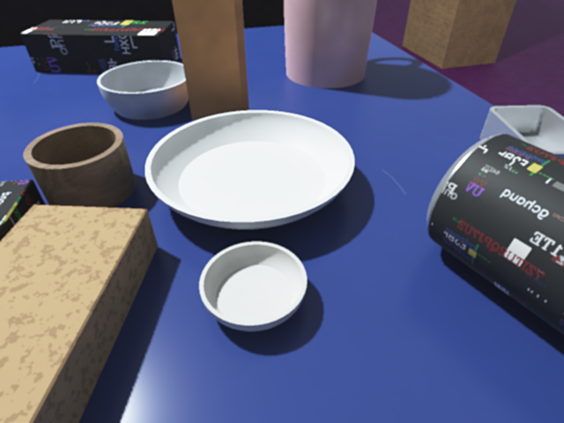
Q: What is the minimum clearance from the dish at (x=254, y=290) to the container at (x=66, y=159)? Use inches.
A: 3.8 inches
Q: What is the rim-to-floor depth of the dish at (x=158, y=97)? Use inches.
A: 1.0 inches
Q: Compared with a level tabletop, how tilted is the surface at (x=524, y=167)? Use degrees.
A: 19 degrees
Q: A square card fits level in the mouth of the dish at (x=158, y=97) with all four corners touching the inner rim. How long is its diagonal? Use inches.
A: 3.1 inches
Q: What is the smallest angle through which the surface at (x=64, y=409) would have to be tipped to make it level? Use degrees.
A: 90 degrees
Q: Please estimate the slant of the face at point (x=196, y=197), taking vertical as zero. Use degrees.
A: 90 degrees
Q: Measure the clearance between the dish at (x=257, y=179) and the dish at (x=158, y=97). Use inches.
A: 2.4 inches
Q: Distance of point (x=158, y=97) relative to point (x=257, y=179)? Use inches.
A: 5.4 inches
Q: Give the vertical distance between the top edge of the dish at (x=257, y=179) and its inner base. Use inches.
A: 0.7 inches
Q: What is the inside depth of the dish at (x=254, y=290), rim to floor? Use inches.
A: 0.4 inches
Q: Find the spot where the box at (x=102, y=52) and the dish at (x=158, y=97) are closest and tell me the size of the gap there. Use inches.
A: 1.5 inches
